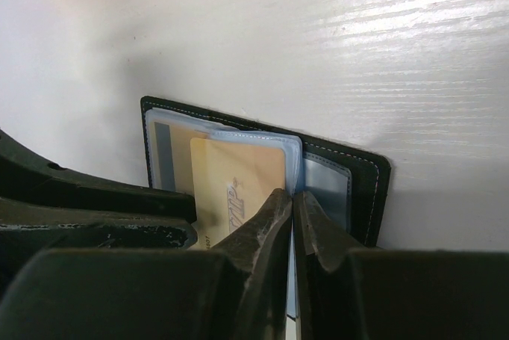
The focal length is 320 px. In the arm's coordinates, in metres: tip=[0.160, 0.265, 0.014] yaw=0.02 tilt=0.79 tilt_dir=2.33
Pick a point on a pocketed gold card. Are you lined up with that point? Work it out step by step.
Pocketed gold card: at (238, 172)
Going straight down, the gripper lands at: (292, 198)
Gap right in the picture ≈ -0.034 m
Gap up in the picture ≈ 0.006 m
Picture right, in the arm's axes = (cos(yaw), sin(yaw)) = (cos(0.02), sin(0.02)) = (1.000, 0.020)
Picture up, in the arm's axes = (-sin(yaw), cos(yaw)) = (-0.020, 1.000)
Move = gap right * picture right + gap up * picture up = -0.034 * (1.000, 0.020) + 0.006 * (-0.020, 1.000) = (-0.034, 0.005) m
New position = tip + move = (0.160, 0.265) + (-0.034, 0.005) = (0.126, 0.270) m
Distance to move = sqrt((-0.034)^2 + 0.005^2) = 0.034 m
Lined up (within 0.02 m)? 0.034 >= 0.02, so no
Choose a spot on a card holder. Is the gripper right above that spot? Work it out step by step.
Card holder: at (367, 166)
Going straight down, the gripper lands at: (292, 198)
Gap right in the picture ≈ 0.032 m
Gap up in the picture ≈ 0.021 m
Picture right, in the arm's axes = (cos(yaw), sin(yaw)) = (cos(0.02), sin(0.02)) = (1.000, 0.020)
Picture up, in the arm's axes = (-sin(yaw), cos(yaw)) = (-0.020, 1.000)
Move = gap right * picture right + gap up * picture up = 0.032 * (1.000, 0.020) + 0.021 * (-0.020, 1.000) = (0.032, 0.022) m
New position = tip + move = (0.160, 0.265) + (0.032, 0.022) = (0.192, 0.287) m
Distance to move = sqrt(0.032^2 + 0.022^2) = 0.039 m
Lined up (within 0.02 m)? 0.039 >= 0.02, so no
